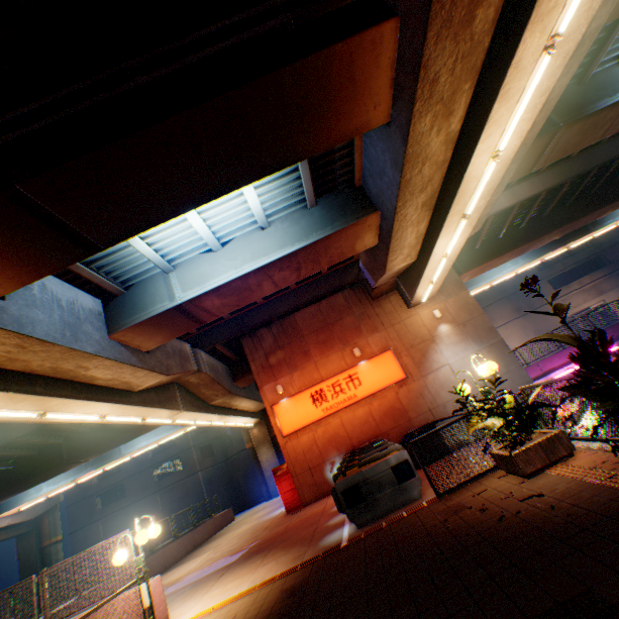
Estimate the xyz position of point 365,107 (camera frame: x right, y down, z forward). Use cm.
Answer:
(120, -436, 692)

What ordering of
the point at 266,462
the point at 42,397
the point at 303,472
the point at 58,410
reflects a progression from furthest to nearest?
the point at 266,462
the point at 303,472
the point at 58,410
the point at 42,397

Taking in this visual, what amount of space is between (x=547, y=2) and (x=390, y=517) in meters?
9.70

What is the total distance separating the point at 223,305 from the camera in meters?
11.7

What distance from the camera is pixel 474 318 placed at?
16566mm

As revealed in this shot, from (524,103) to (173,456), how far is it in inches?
1804

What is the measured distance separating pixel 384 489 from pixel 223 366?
14518 millimetres

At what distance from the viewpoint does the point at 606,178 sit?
69.8 ft

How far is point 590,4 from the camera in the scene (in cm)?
520

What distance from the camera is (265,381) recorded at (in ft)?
55.8

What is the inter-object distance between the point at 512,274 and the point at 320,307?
19359mm

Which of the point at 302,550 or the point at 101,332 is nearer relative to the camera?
the point at 302,550

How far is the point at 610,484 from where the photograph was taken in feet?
13.5

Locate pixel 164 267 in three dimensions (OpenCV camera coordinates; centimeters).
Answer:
(-471, -139, 1056)

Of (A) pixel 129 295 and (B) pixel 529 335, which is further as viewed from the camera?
(B) pixel 529 335

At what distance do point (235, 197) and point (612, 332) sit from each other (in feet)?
76.1

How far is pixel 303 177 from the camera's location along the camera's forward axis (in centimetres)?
965

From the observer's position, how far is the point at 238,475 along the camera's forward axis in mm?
39842

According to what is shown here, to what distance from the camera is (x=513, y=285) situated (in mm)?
41995

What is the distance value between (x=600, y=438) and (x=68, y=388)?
510 inches

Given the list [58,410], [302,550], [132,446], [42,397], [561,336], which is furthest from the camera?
[132,446]

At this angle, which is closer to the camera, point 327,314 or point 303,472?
point 303,472

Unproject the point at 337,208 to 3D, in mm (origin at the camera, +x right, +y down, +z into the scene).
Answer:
(965, -3426, 10897)
